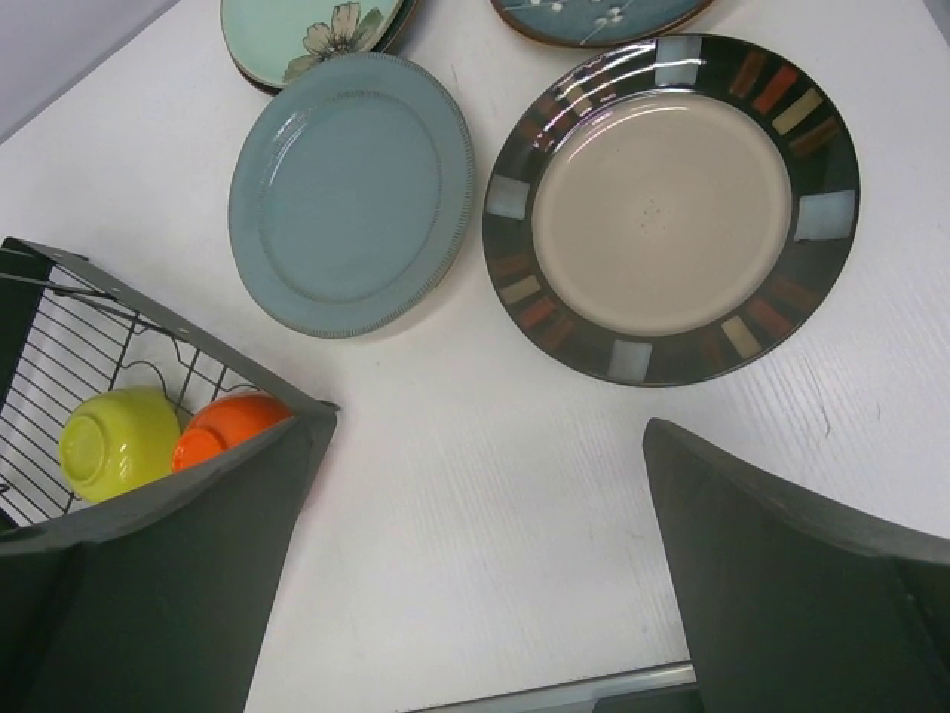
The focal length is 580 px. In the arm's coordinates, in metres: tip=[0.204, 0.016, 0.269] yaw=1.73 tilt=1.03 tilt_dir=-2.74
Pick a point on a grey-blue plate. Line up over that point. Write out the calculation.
Grey-blue plate: at (351, 207)
Where the gripper would land: (620, 426)
Gap right in the image ≈ -0.201 m
Gap up in the image ≈ 0.172 m
Image right, in the arm's axes = (cos(yaw), sin(yaw)) = (cos(1.73), sin(1.73)) = (-0.159, 0.987)
Image up, in the arm's axes = (-sin(yaw), cos(yaw)) = (-0.987, -0.159)
Move = gap right × image right + gap up × image up = -0.201 × (-0.159, 0.987) + 0.172 × (-0.987, -0.159) = (-0.138, -0.226) m
Goal = tip + move = (0.204, 0.016) + (-0.138, -0.226) = (0.066, -0.210) m
Length of the move = √((-0.138)² + (-0.226)²) = 0.265 m
Lined up to begin with (within 0.02 m)? 0.265 ≥ 0.02, so no
